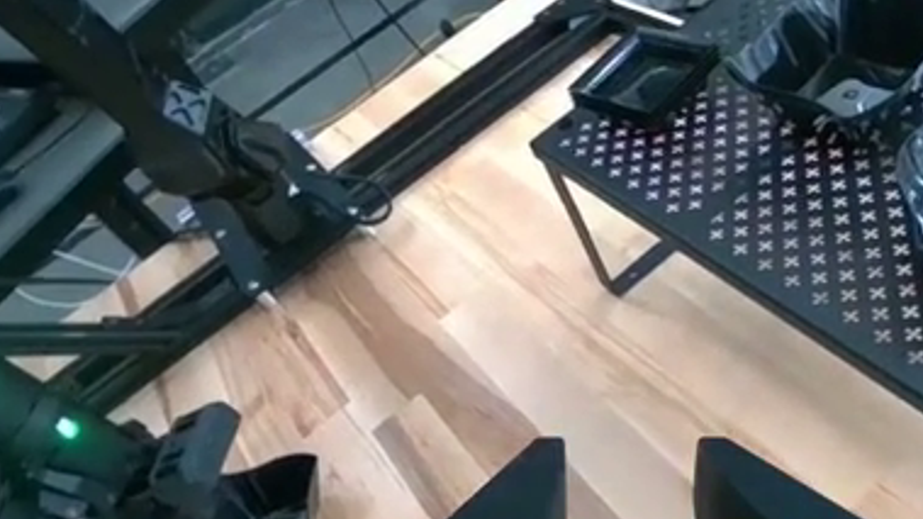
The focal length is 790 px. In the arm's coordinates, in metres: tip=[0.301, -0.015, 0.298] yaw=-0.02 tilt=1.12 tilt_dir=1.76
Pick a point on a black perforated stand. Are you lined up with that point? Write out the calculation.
Black perforated stand: at (819, 183)
Where the gripper would land if lowered straight down: below the image
Offset right in the image ≈ 0.045 m
Offset up in the image ≈ 0.240 m
Image right, in the arm's axes = (cos(yaw), sin(yaw)) = (cos(-0.02), sin(-0.02)) = (1.000, -0.020)
Image up, in the arm's axes = (-sin(yaw), cos(yaw)) = (0.020, 1.000)
Move = offset right · image right + offset up · image up = 0.045 · (1.000, -0.020) + 0.240 · (0.020, 1.000) = (0.050, 0.239) m
Goal = tip + move = (0.301, -0.015) + (0.050, 0.239) = (0.351, 0.224) m
Distance to move = √(0.050² + 0.239²) = 0.244 m
Lined up (within 0.02 m)? 0.244 ≥ 0.02, so no
